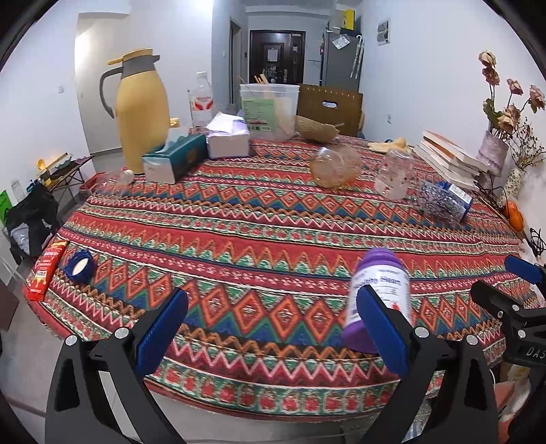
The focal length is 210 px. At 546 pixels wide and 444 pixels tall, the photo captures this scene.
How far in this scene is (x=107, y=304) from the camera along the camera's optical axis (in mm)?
184

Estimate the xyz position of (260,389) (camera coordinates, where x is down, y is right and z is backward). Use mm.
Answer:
(136, -9, -140)

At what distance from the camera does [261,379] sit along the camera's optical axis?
5.83 inches

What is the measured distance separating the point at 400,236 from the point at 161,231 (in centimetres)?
37.0

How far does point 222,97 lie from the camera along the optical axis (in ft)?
8.616

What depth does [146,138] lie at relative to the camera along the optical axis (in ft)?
1.265

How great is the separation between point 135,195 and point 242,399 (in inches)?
15.57

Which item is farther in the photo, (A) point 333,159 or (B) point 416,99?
(B) point 416,99

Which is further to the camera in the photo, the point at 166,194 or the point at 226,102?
the point at 226,102

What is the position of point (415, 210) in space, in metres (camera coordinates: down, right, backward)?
(-0.039, 0.291, -0.351)

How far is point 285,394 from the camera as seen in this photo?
138 mm

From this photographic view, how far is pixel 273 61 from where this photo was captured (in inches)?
135.95

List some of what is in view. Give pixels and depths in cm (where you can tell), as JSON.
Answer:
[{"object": "purple bottle", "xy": [379, 290]}, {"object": "blue cap", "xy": [80, 266]}, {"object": "yellow thermos", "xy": [140, 109], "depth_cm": 33.9}, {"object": "amber glass cup", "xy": [336, 166]}, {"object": "patterned tablecloth", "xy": [239, 239], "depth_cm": 27.6}, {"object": "clear printed cup", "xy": [394, 174]}]

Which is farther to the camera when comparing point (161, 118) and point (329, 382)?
point (161, 118)

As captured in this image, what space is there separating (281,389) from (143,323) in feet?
0.438

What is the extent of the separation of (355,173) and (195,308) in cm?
34.4

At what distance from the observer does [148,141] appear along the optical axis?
0.393 meters

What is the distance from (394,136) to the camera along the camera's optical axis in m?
1.545
